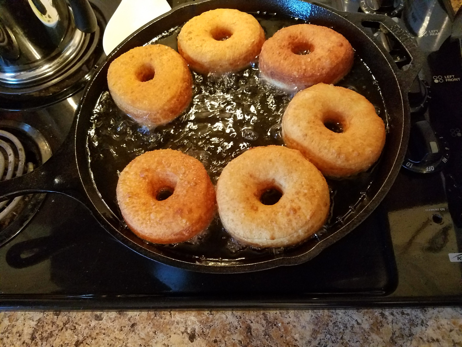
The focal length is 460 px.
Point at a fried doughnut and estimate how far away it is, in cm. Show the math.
Position in the image: (280, 214)
Opposite edges: (216, 192), (329, 202)
Span in the image = sqrt((329 - 216)^2 + (202 - 192)^2) = 113 px
Actual span ≈ 9.3 cm
Distance = focal length * actual span / span in the image = 460 * 9.3 / 113 = 37.9 cm
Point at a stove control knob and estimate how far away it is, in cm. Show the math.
Position in the image: (425, 149)
Opposite edges: (423, 120), (428, 173)
Span in the image = sqrt((428 - 423)^2 + (173 - 120)^2) = 53 px
Actual span ≈ 4.7 cm
Distance = focal length * actual span / span in the image = 460 * 4.7 / 53 = 40.8 cm
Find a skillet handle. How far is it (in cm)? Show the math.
Position in the image: (403, 40)
Opposite edges: (359, 12), (417, 73)
Span in the image = sqrt((417 - 359)^2 + (73 - 12)^2) = 84 px
Actual span ≈ 7.6 cm
Distance = focal length * actual span / span in the image = 460 * 7.6 / 84 = 41.6 cm
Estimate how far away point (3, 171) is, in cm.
42.3
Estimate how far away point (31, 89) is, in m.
0.471
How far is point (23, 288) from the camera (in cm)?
39.0
